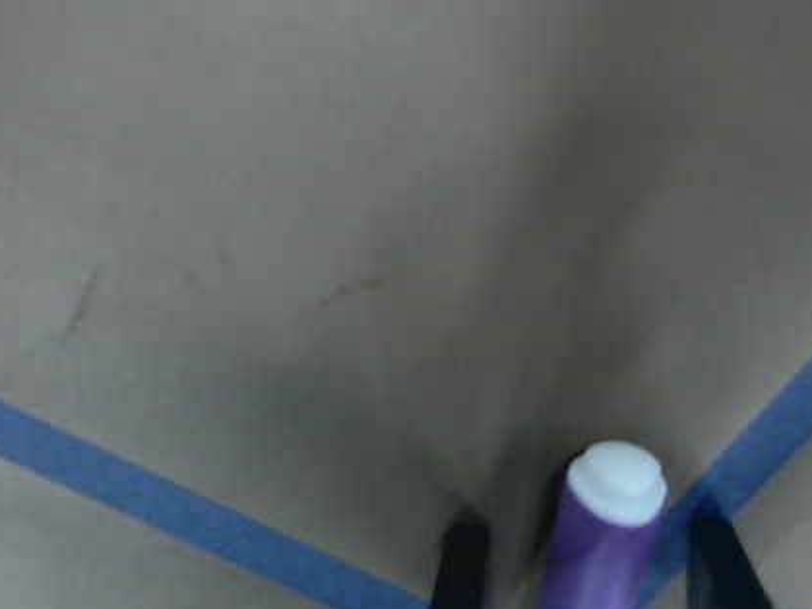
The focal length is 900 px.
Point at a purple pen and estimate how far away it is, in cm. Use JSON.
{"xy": [613, 501], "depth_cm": 13.5}
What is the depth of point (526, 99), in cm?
12.3
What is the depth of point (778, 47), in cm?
12.1
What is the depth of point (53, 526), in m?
0.150
